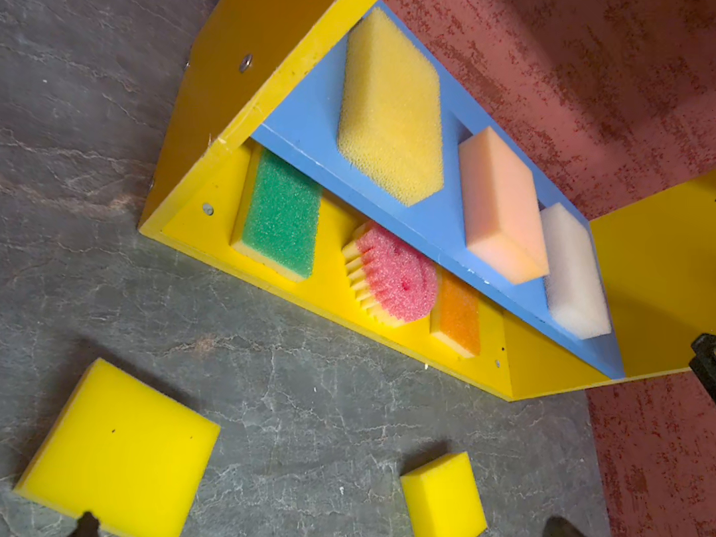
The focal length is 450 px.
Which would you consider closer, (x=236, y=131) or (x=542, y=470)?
(x=236, y=131)

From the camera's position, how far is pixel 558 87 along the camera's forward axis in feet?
1.91

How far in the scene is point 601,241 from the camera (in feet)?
1.97

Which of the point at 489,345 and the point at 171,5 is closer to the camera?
the point at 171,5

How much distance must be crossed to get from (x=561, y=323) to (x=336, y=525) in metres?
0.27

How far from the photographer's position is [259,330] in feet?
1.19

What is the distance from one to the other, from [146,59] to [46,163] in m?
0.14

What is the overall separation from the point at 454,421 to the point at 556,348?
17.1 centimetres

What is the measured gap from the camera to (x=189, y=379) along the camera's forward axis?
30.4 centimetres

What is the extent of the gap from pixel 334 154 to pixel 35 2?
0.25m

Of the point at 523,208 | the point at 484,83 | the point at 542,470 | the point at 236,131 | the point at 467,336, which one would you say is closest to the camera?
the point at 236,131

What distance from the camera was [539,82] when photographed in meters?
0.58

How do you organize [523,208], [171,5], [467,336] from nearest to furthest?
[523,208], [171,5], [467,336]

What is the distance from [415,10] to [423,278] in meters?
0.28

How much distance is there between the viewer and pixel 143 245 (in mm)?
312

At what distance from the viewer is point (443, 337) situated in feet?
1.69

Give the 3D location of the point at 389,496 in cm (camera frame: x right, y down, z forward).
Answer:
(2.8, 19.5, 40.4)

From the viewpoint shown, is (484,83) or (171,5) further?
(484,83)

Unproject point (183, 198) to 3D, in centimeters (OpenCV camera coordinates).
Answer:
(-11.2, -4.2, 27.9)

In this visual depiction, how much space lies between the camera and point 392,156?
272mm

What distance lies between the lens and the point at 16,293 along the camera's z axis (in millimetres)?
246

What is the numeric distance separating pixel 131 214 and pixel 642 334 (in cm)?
53.6

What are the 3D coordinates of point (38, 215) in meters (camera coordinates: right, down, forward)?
(-0.202, -0.031, 0.269)
